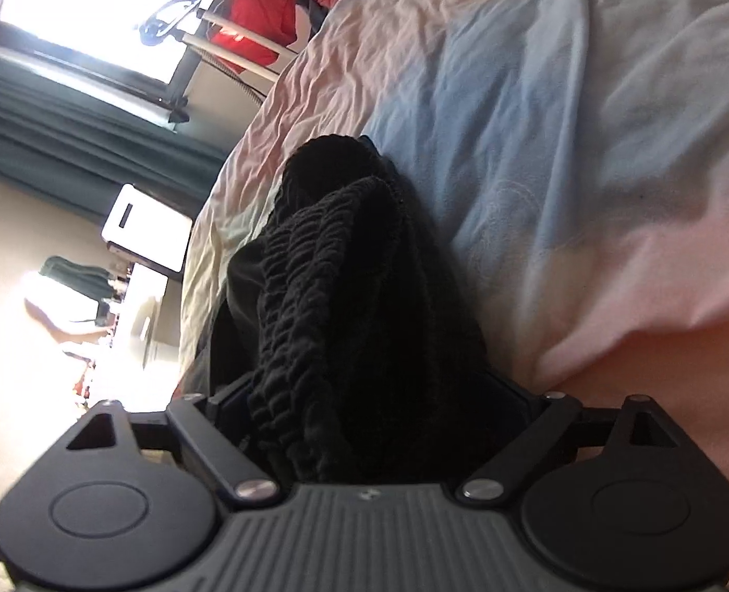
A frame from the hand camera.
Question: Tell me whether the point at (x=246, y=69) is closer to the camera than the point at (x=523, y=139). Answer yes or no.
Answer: No

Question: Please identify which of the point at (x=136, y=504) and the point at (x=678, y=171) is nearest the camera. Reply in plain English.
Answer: Between the point at (x=136, y=504) and the point at (x=678, y=171), the one more in the foreground is the point at (x=136, y=504).

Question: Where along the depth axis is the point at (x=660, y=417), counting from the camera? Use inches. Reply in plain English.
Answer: The depth of the point at (x=660, y=417) is 2.7 in.

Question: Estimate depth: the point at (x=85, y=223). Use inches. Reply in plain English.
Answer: The distance from the camera to the point at (x=85, y=223) is 69.9 in.

